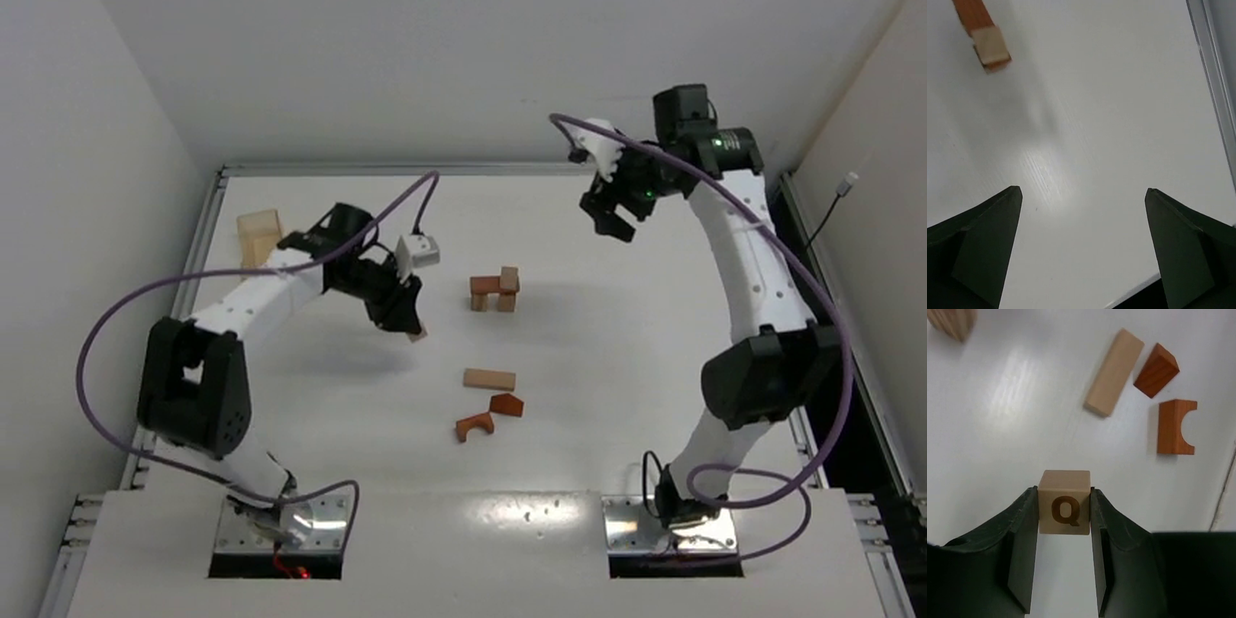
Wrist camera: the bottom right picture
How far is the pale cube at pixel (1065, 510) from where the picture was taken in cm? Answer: 13.8 cm
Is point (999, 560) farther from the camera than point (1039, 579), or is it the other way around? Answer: point (1039, 579)
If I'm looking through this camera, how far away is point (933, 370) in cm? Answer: 22.4 cm
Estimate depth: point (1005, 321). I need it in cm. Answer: 23.9 cm
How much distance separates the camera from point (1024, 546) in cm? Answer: 10.3 cm
